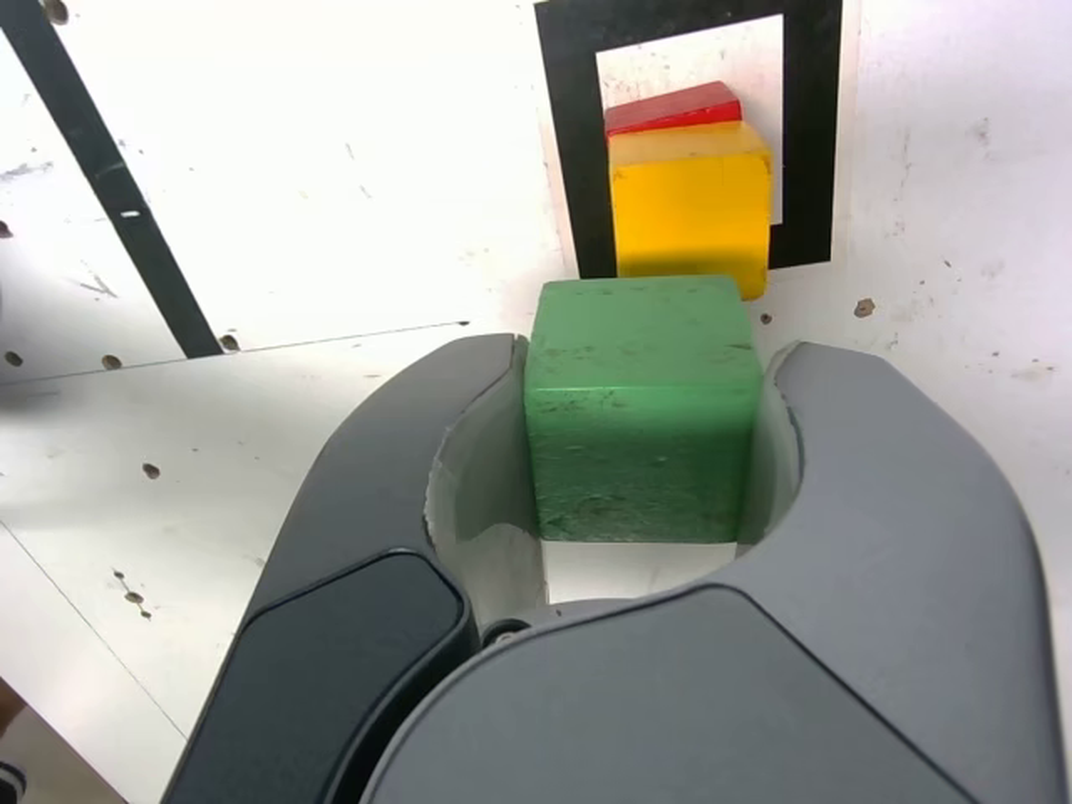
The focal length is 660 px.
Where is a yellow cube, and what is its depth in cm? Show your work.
Pixel: (690, 188)
Edges: (614, 218), (770, 209)
Apparent span = √((770 - 614)² + (218 - 209)²) = 156 px
Real span ≈ 3.9 cm
Distance = focal length × real span / apparent span = 660 × 3.9 / 156 = 16.5 cm
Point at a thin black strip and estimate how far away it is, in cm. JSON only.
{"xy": [39, 49], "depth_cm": 23.7}
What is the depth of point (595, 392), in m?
0.11
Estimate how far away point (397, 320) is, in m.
0.28
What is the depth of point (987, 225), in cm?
24.0
